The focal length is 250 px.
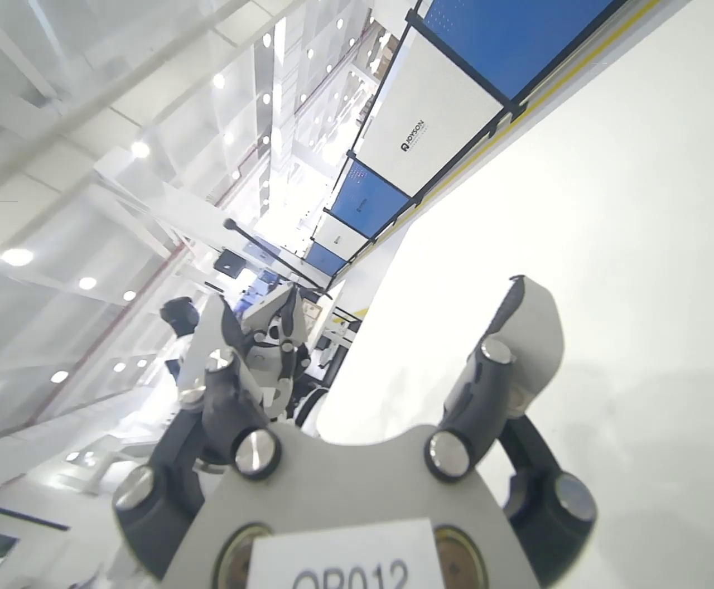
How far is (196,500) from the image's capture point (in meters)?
0.064

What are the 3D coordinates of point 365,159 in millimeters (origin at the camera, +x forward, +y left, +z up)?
(2356, 86, 1110)

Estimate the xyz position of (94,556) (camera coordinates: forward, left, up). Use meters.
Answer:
(3.226, 3.767, -3.781)

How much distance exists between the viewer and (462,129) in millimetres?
1835

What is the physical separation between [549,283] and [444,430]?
0.223 metres

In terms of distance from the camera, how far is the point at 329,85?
5.413 metres

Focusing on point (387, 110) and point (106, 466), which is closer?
point (387, 110)

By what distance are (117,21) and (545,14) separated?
4.014 m

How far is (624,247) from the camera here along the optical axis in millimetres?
188

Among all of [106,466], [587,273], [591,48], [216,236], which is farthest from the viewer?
[106,466]

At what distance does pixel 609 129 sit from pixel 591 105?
7.9 cm

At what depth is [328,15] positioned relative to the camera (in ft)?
15.282

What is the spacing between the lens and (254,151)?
16.828 ft

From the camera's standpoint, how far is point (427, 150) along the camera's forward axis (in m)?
2.061

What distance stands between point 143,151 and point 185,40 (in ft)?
4.863

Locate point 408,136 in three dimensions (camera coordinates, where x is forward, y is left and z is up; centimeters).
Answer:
(202.9, -27.3, 114.0)

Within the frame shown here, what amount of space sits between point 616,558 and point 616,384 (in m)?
0.083

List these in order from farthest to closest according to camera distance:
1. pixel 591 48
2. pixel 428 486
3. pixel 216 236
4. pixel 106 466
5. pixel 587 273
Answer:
pixel 106 466 → pixel 216 236 → pixel 591 48 → pixel 587 273 → pixel 428 486

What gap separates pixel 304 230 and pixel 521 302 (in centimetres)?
567.7

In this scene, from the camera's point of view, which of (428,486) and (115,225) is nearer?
(428,486)

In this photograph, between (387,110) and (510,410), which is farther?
(387,110)

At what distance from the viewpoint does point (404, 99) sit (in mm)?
1816

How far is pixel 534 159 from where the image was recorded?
0.365 m
